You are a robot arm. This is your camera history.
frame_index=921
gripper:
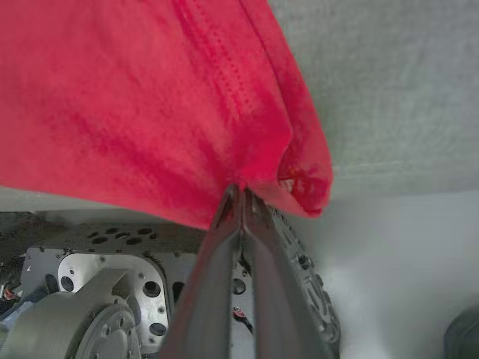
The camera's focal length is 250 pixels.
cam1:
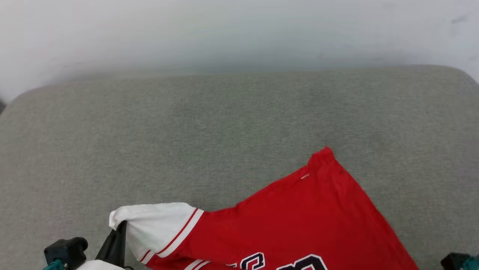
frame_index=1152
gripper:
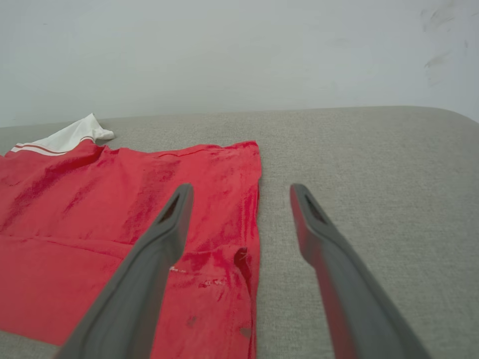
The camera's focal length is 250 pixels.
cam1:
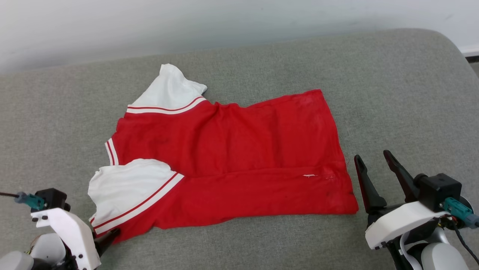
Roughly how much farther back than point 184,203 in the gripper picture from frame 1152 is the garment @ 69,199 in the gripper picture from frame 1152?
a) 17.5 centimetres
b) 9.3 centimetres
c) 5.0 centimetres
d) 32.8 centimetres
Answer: a) 17.5 centimetres
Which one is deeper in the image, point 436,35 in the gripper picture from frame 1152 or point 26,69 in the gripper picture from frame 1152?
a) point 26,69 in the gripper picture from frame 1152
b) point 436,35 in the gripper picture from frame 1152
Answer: a) point 26,69 in the gripper picture from frame 1152
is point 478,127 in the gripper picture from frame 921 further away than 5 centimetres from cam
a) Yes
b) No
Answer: a) Yes
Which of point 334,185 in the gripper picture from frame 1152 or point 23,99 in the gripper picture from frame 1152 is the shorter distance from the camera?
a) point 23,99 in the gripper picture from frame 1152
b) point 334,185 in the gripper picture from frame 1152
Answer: b) point 334,185 in the gripper picture from frame 1152
